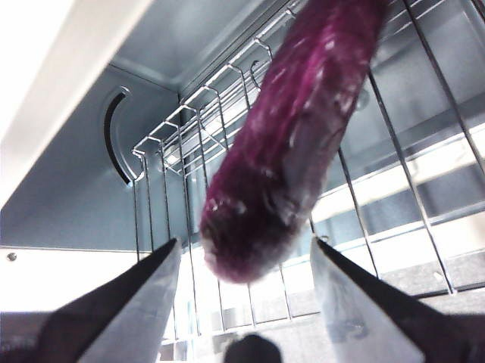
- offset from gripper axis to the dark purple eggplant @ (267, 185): Right: 7 millimetres / up: 25 millimetres
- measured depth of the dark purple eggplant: 127 millimetres
